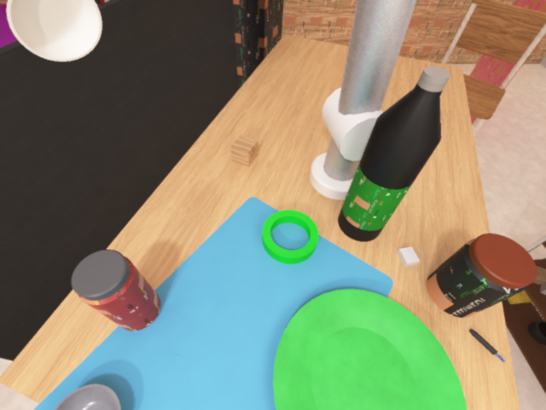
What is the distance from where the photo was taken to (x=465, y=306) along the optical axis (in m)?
0.418

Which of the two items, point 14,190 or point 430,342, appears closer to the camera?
point 430,342

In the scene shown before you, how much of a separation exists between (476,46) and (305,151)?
1737 mm

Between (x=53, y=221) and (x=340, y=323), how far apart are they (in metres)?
0.671

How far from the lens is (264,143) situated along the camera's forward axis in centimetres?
70.4

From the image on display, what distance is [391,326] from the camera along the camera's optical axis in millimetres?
432

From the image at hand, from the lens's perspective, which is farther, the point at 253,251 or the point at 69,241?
the point at 69,241

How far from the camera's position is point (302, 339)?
41.2 cm

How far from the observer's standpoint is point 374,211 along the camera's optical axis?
460 millimetres

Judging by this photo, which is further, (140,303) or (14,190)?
(14,190)

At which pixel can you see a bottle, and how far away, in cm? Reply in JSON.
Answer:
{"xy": [394, 157], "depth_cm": 37.2}

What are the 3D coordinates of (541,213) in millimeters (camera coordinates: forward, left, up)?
(1703, -1662, -55)

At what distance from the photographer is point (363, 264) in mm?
507

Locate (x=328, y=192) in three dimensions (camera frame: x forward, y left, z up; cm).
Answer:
(58.7, -11.7, 2.6)

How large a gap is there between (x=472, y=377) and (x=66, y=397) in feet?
1.815

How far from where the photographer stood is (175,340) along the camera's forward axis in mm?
416

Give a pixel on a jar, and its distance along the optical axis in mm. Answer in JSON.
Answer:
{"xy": [116, 289], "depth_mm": 321}

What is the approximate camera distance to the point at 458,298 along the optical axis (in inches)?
16.40

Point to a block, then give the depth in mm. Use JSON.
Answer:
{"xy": [408, 256], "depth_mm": 506}

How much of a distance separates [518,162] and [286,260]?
2.343 meters
